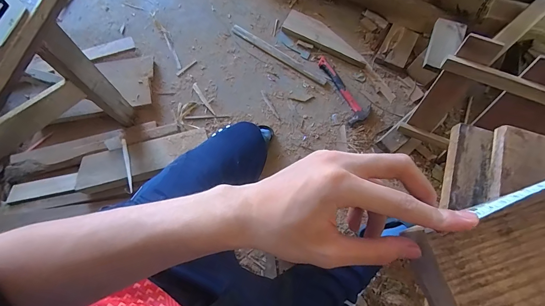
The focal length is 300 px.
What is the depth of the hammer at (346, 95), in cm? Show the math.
Edges: (322, 55), (356, 122)
Physical span across the view: about 32.2 cm
Span in the image = sqrt((356 - 322)^2 + (122 - 55)^2) = 75 px
Depth = focal length * physical span / span in the image = 300 * 32.2 / 75 = 128.8 cm
